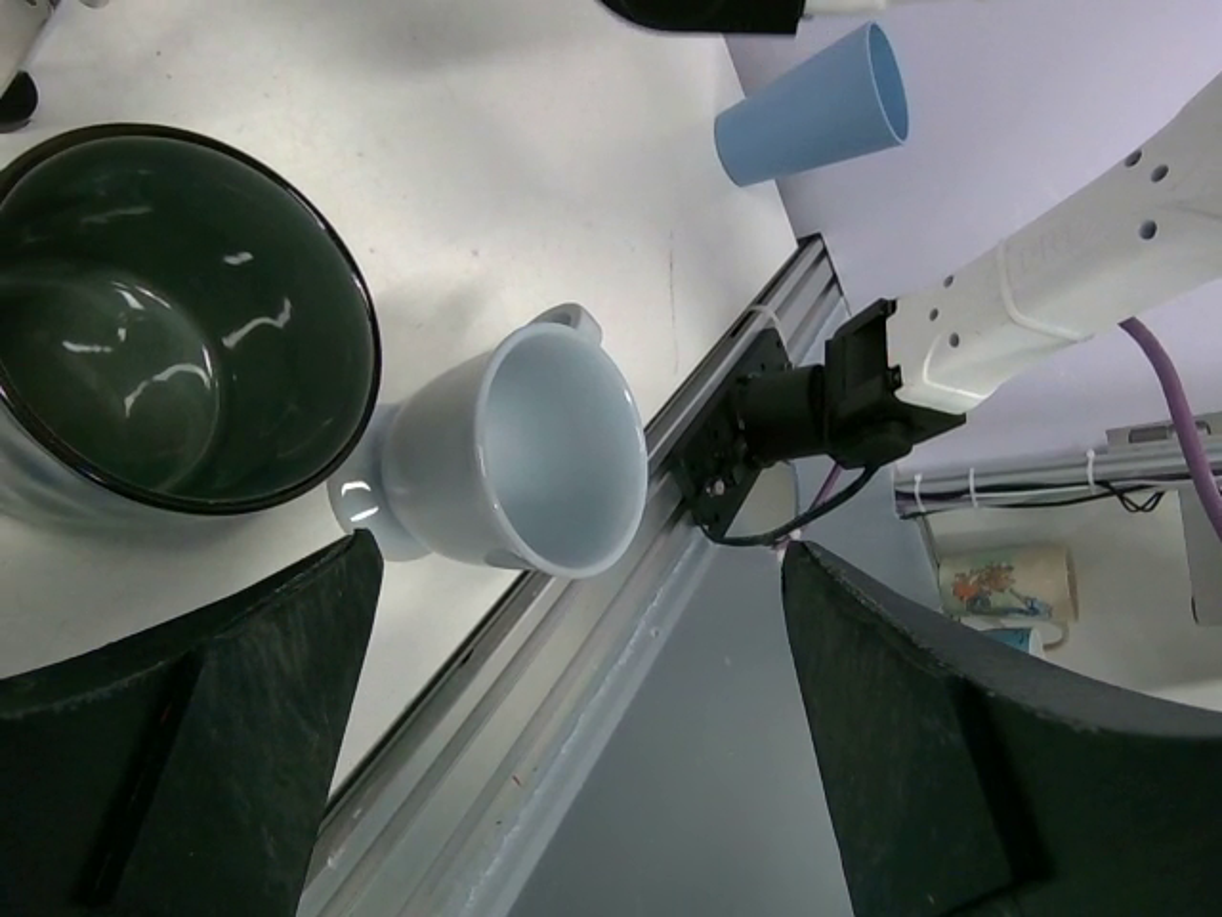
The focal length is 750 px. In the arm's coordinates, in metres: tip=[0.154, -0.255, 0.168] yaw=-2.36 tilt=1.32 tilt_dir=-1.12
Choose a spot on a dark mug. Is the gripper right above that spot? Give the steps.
Dark mug: at (193, 354)
Spot straight below the gripper: (211, 595)
Error right in the picture ~ -0.022 m
Error up in the picture ~ 0.074 m
Picture right, in the arm's axes = (cos(yaw), sin(yaw)) = (cos(-2.36), sin(-2.36)) = (-0.710, -0.704)
Picture up, in the arm's axes = (-sin(yaw), cos(yaw)) = (0.704, -0.710)
Move = error right * picture right + error up * picture up = -0.022 * (-0.710, -0.704) + 0.074 * (0.704, -0.710) = (0.068, -0.037) m
New position = tip + move = (0.154, -0.255) + (0.068, -0.037) = (0.222, -0.292) m
Length of the move = sqrt(0.068**2 + (-0.037)**2) = 0.077 m
Lined up (within 0.02 m)? 0.077 >= 0.02, so no
